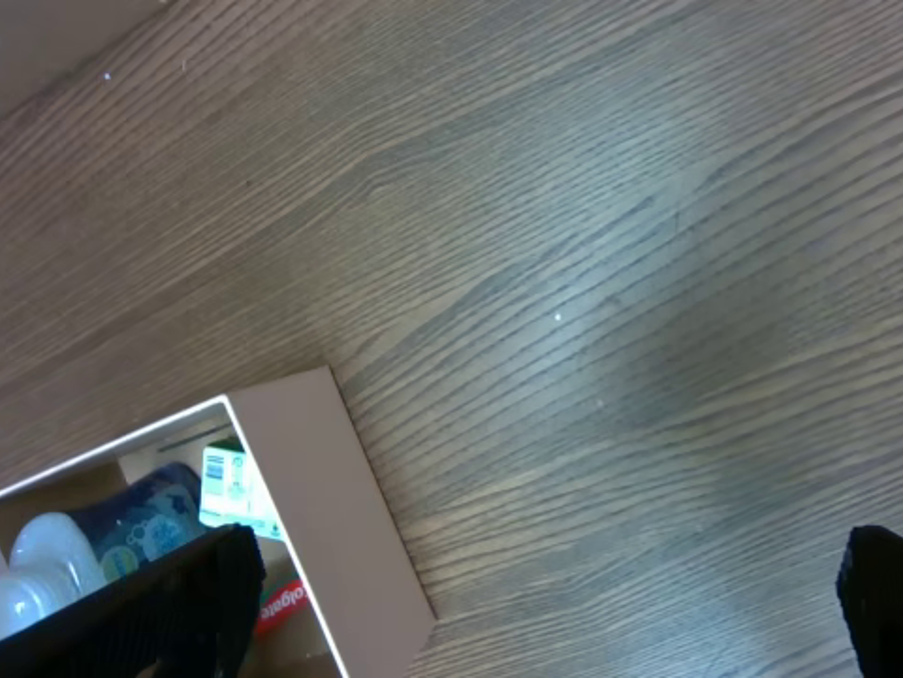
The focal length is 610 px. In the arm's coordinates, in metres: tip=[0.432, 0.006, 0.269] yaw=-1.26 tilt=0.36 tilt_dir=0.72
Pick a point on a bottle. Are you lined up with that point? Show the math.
Bottle: pixel (81, 547)
Spot straight below the gripper: (613, 349)
Gap right in the picture ≈ -0.283 m
Gap up in the picture ≈ -0.103 m
Picture right, in the arm's axes = (cos(yaw), sin(yaw)) = (cos(-1.26), sin(-1.26)) = (0.306, -0.952)
Picture up, in the arm's axes = (-sin(yaw), cos(yaw)) = (0.952, 0.306)
Move = gap right × picture right + gap up × picture up = -0.283 × (0.306, -0.952) + (-0.103) × (0.952, 0.306) = (-0.185, 0.238) m
Target = tip + move = (0.432, 0.006) + (-0.185, 0.238) = (0.247, 0.244) m
Length of the move = √((-0.185)² + 0.238²) = 0.301 m
Lined up (within 0.02 m)? 0.301 ≥ 0.02, so no
